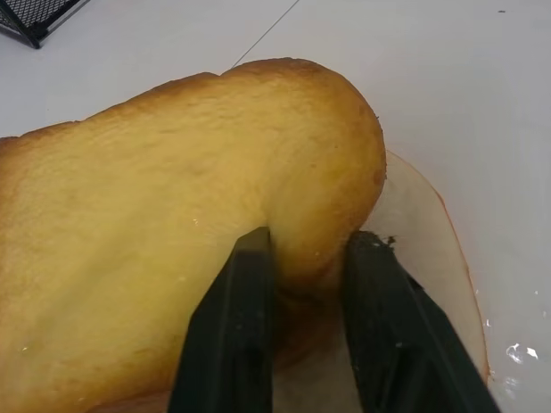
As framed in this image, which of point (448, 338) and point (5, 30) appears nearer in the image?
point (448, 338)

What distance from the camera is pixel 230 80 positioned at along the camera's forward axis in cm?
12.0

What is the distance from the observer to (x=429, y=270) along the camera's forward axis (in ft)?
0.335

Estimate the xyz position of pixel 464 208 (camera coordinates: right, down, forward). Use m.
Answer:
(0.060, 0.001, 0.112)

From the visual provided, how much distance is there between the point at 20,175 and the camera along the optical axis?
11.5 cm

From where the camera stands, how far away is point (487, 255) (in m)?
0.105

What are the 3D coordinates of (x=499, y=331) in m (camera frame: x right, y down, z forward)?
(0.061, 0.034, 0.096)

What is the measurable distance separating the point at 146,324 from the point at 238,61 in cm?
13.8

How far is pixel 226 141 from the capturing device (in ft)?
0.354

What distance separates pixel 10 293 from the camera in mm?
96

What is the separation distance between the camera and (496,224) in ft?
0.358

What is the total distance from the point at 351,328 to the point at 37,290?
0.279 feet

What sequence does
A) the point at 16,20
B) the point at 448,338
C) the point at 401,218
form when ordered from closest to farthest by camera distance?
the point at 448,338 < the point at 401,218 < the point at 16,20

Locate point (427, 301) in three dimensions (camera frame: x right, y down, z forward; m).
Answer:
(0.030, 0.019, 0.069)

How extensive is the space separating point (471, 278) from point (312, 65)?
8.0 centimetres

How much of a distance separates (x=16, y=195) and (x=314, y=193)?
9.6 cm

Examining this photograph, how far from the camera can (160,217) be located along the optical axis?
0.337ft

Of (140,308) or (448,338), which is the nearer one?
(448,338)

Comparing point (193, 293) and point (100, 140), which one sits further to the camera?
point (100, 140)

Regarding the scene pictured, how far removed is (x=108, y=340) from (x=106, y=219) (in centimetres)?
3.6

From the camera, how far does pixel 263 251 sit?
0.082m

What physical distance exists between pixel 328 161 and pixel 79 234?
0.249 feet

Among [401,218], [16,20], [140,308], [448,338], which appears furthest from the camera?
[16,20]
